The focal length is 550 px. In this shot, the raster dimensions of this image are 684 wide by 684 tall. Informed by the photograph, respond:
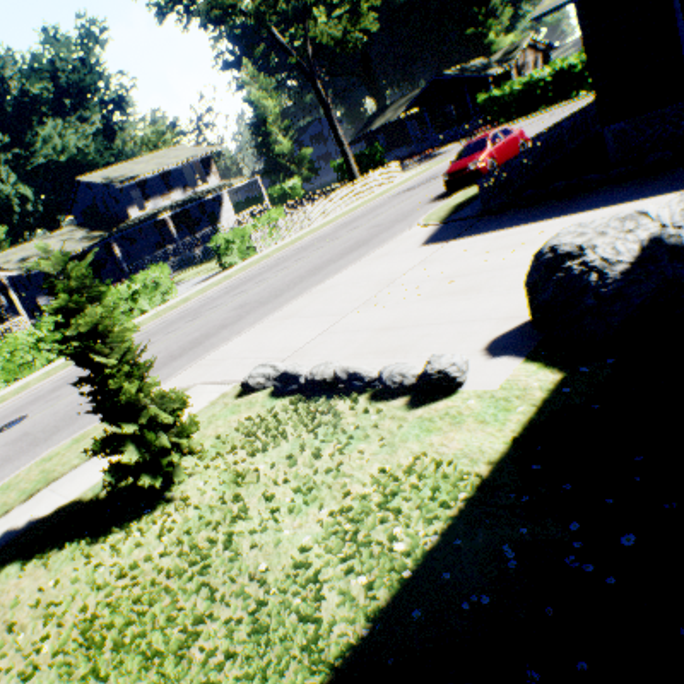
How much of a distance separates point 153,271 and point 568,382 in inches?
899

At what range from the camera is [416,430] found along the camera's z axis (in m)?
6.76

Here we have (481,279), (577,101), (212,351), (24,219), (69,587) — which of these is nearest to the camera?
(69,587)

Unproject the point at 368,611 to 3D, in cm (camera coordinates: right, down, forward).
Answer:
(19, 210, 432)

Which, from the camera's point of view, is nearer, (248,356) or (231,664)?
(231,664)

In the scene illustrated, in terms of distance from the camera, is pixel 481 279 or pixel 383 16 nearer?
pixel 481 279

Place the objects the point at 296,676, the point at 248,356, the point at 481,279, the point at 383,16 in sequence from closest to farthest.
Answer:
1. the point at 296,676
2. the point at 481,279
3. the point at 248,356
4. the point at 383,16

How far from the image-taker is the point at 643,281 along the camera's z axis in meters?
6.51

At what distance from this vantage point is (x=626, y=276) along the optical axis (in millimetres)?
6636

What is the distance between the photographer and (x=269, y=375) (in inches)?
390

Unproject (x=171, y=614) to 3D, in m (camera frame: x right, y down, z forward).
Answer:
(-1.61, 2.57, 4.96)

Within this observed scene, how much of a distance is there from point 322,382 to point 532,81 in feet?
156

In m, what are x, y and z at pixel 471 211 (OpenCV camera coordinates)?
(3.96, -4.13, 18.08)

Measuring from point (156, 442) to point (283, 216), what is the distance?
87.7 ft

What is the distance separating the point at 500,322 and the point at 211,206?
44.3 m

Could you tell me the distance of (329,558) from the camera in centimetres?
501

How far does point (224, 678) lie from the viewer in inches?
162

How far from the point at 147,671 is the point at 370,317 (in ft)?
27.2

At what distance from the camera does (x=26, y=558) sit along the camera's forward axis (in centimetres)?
699

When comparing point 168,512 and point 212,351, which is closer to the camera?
point 168,512

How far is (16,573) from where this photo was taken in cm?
674

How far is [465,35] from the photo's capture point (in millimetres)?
79429

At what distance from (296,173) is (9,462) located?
6678cm
